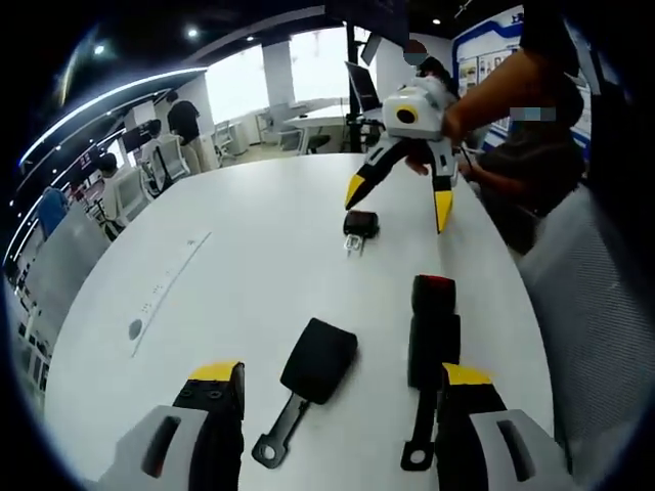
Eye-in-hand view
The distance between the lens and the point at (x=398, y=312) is 23.4 centimeters.
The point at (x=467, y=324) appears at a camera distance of 20.9 centimeters.
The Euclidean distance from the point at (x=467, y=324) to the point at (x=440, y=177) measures 17.6 centimeters.
